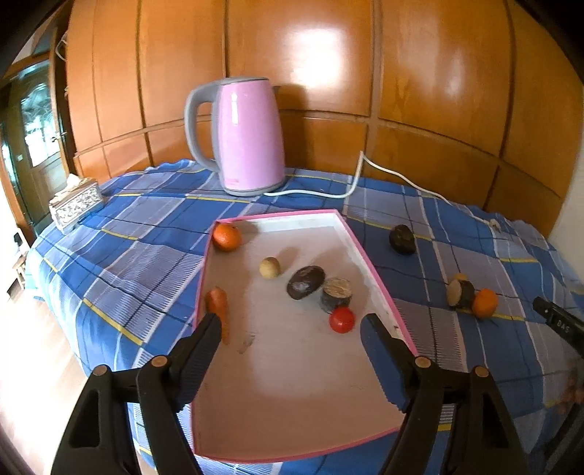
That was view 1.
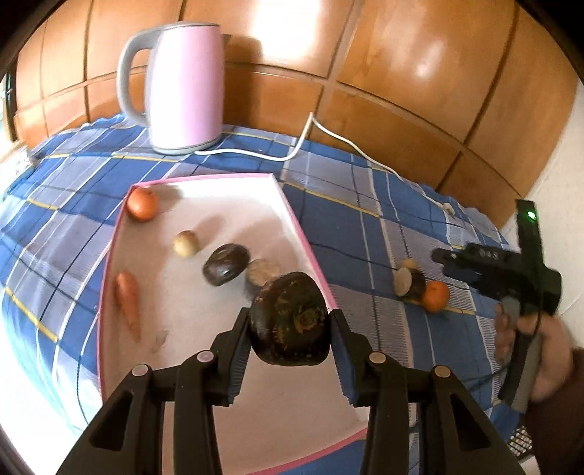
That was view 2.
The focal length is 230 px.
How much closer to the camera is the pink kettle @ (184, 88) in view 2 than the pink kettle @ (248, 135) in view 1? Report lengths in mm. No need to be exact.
120

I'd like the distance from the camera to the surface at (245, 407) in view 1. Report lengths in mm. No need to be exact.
155

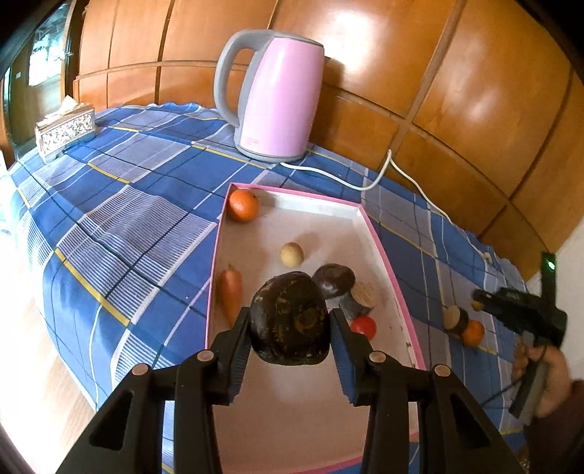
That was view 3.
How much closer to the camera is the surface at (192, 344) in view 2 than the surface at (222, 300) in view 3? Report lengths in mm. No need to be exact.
25

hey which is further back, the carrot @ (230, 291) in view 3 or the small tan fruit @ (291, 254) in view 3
small tan fruit

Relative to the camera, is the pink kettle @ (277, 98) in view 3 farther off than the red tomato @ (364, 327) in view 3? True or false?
true

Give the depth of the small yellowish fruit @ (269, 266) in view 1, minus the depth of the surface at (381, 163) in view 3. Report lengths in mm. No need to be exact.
-244

